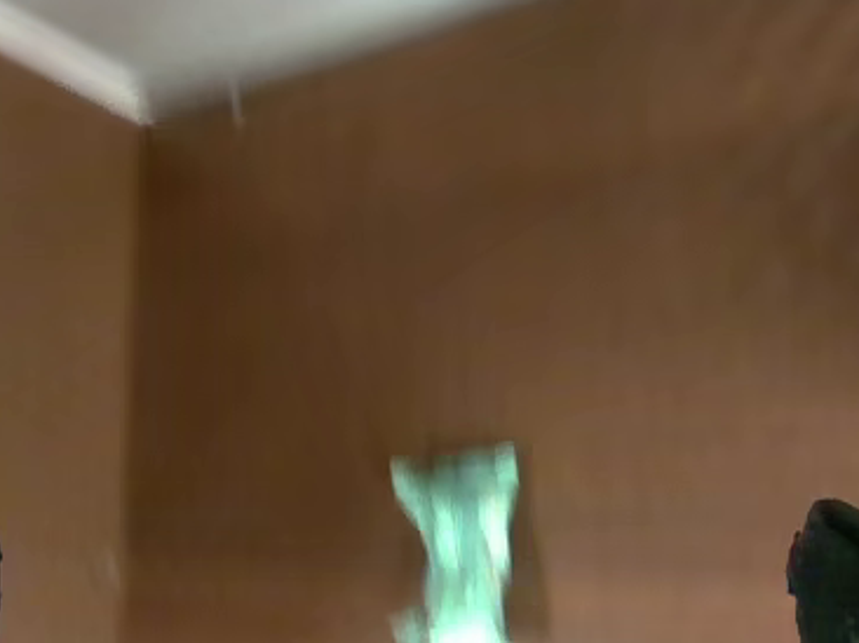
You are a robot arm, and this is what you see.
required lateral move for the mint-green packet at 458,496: Right.
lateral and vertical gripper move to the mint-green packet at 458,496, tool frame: Right: 2.3cm; down: 26.7cm.
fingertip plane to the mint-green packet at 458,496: 30.5cm.
